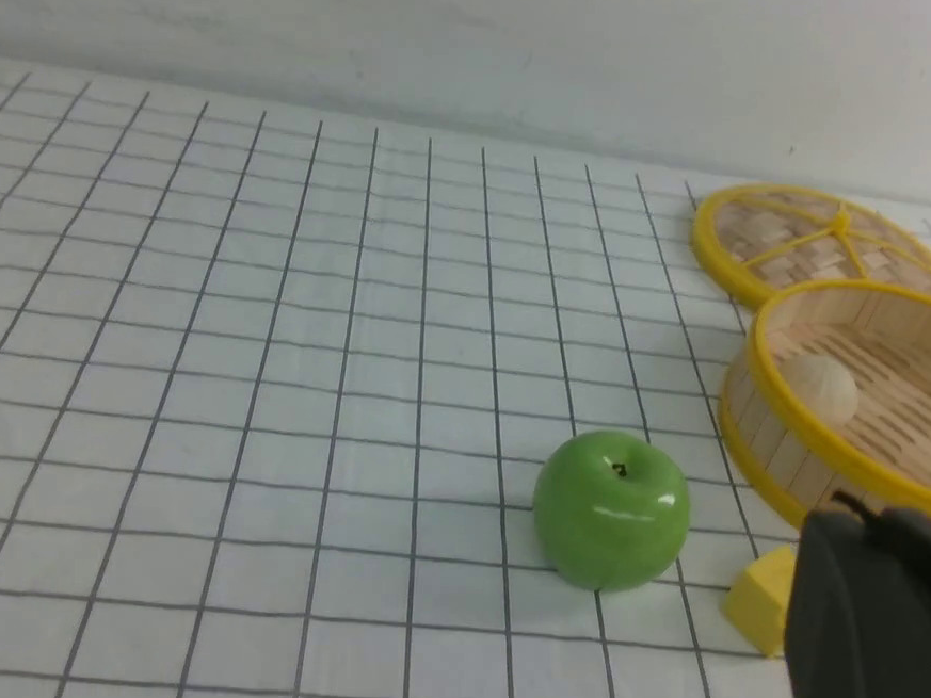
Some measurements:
The green apple at (613, 508) has a depth from the camera of 45.6 centimetres.
The physical width of the green apple at (613, 508) comes out to 7.6 centimetres.
